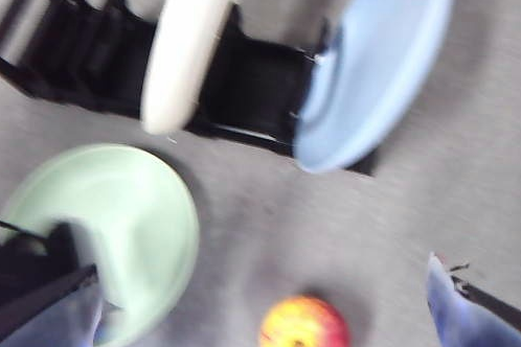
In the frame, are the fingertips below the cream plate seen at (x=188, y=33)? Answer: yes
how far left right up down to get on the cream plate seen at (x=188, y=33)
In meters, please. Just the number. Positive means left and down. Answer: +0.054, -0.054
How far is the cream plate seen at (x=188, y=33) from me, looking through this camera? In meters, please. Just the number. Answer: 0.324
